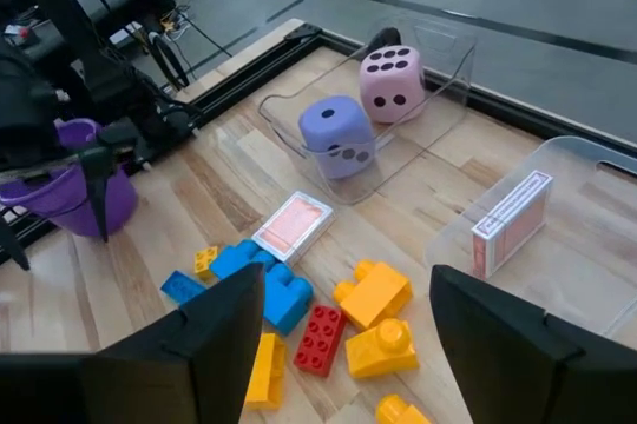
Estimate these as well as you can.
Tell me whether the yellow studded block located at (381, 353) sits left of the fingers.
no

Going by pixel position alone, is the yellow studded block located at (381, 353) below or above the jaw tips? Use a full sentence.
The yellow studded block located at (381, 353) appears below the jaw tips in the frame.

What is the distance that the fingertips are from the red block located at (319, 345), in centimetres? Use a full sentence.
The distance from the fingertips to the red block located at (319, 345) is 28.6 centimetres.

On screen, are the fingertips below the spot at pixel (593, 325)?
No.

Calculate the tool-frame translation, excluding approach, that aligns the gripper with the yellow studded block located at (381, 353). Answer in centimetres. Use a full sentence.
The in-plane displacement from the gripper axis to the yellow studded block located at (381, 353) amounts to 4.9 centimetres to the right and 17.8 centimetres down.

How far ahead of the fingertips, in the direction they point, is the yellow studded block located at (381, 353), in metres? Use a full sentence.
The axial distance from the jaws to the yellow studded block located at (381, 353) is 0.176 metres.

